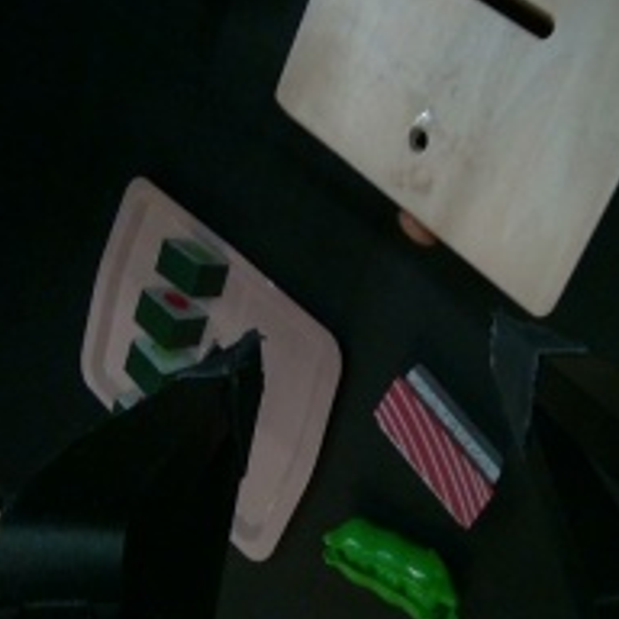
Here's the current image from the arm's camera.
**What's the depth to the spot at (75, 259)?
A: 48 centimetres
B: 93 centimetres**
A

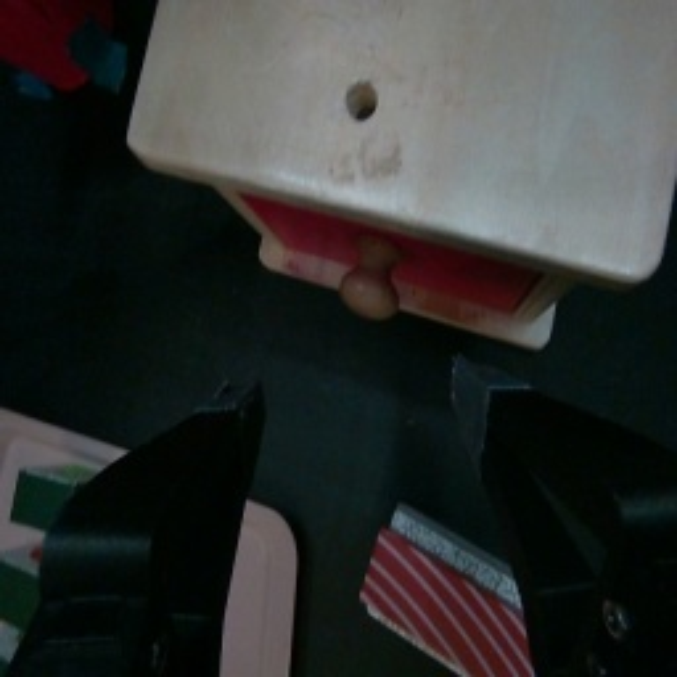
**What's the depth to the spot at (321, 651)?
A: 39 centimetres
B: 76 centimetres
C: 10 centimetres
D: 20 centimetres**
D

